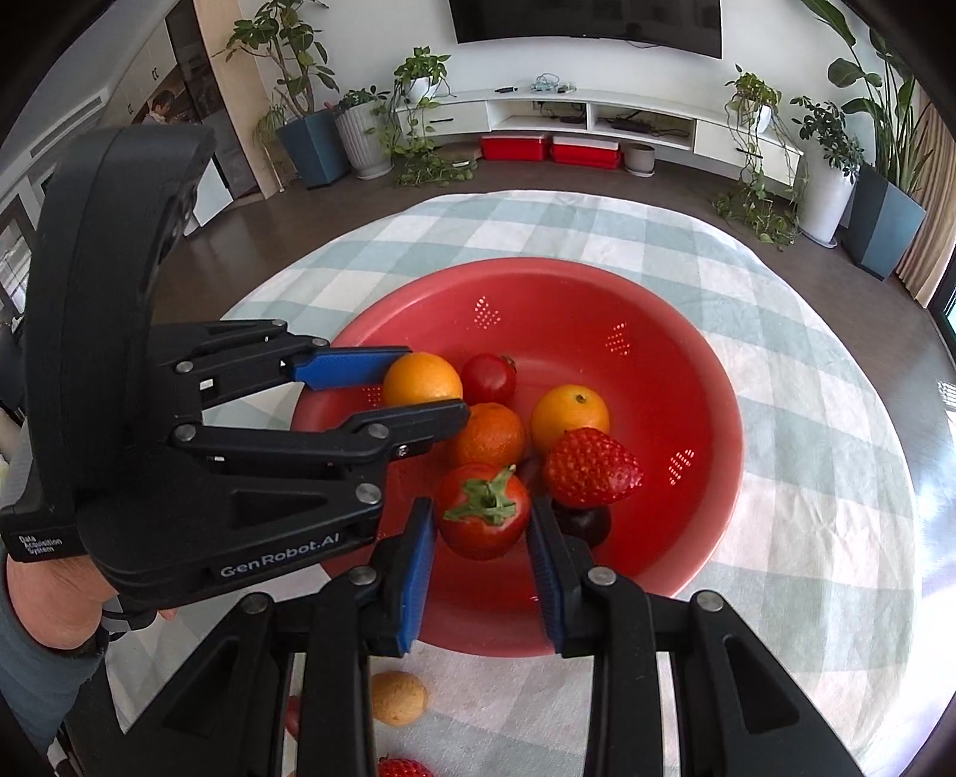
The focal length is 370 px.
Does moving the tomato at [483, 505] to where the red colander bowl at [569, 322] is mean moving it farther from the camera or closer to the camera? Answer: farther
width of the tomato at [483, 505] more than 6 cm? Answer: nope
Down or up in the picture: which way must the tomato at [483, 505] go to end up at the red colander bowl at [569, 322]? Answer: up
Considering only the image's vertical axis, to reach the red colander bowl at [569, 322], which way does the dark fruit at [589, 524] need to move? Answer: up
